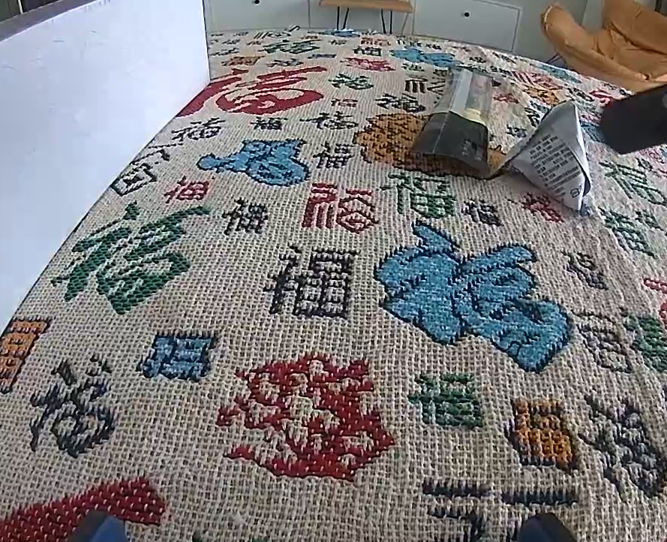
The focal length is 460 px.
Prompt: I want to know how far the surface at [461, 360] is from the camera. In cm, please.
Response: 14.3 centimetres

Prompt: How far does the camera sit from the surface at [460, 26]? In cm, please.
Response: 236.4 centimetres

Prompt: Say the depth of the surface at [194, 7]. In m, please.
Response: 0.294 metres

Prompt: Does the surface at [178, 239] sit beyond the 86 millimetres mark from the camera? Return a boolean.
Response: true

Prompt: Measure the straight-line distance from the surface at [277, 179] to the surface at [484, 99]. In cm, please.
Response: 18.1 centimetres

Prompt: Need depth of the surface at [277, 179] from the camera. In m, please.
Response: 0.227 metres

